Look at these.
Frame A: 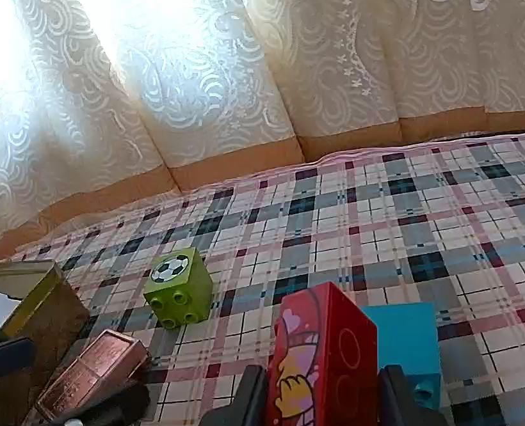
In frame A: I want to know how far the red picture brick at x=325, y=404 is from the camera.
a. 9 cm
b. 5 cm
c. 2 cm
a
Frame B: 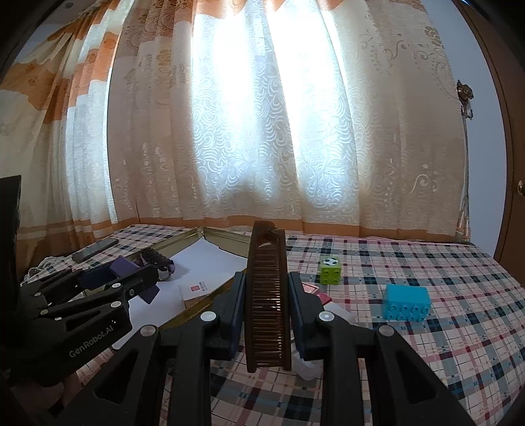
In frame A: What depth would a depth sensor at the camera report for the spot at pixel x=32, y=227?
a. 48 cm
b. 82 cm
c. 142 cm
a
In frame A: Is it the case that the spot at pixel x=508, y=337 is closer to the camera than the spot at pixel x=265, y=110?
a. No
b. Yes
b
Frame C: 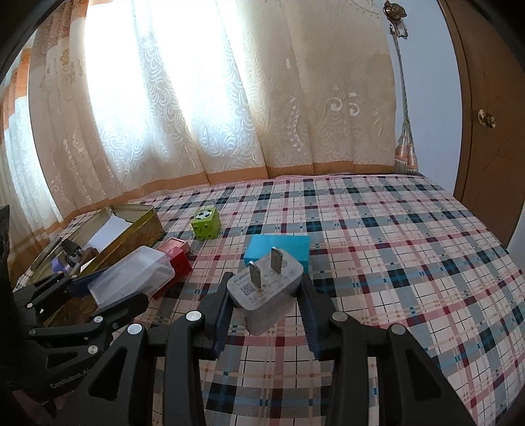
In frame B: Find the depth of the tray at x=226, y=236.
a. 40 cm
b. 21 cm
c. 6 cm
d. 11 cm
a
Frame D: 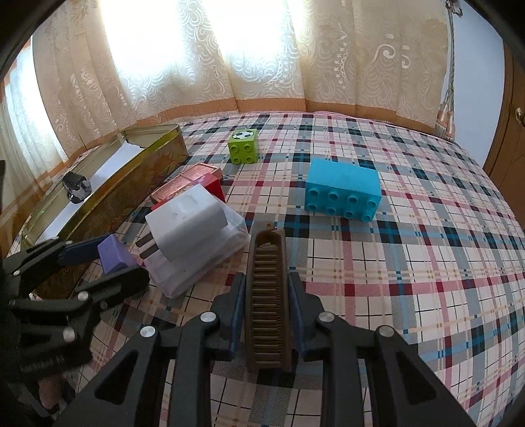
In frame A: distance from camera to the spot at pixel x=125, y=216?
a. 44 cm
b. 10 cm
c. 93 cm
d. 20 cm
a
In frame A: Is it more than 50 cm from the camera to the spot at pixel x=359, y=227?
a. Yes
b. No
b
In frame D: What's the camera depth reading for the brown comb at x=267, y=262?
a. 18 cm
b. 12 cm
b
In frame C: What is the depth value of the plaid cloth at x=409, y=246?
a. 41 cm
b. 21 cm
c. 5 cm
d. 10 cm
b
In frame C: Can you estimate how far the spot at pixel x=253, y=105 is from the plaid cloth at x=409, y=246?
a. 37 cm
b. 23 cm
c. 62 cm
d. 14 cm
a
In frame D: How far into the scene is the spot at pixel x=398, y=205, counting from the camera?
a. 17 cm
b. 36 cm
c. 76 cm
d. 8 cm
a
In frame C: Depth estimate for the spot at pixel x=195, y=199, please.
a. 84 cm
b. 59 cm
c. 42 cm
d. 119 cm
c
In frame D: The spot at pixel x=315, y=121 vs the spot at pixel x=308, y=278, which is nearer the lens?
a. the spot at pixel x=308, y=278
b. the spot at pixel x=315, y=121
a
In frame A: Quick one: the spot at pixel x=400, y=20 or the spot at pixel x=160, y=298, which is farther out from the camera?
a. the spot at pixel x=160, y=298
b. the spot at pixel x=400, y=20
b
